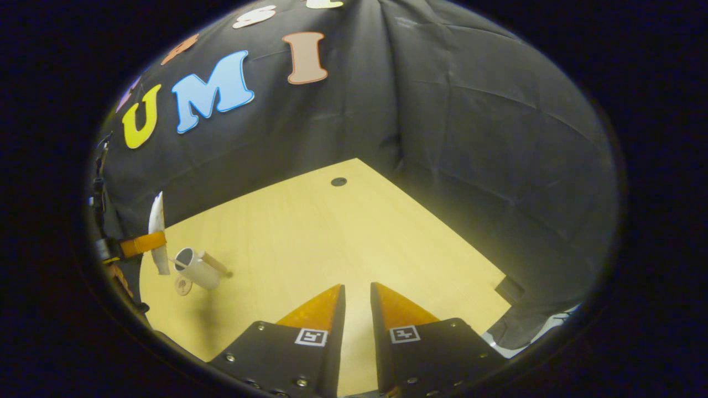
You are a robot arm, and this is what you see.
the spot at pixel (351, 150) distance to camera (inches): 29.9
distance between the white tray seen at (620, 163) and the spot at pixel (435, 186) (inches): not in view
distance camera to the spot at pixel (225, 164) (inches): 22.7
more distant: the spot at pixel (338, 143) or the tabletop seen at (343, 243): spot at pixel (338, 143)
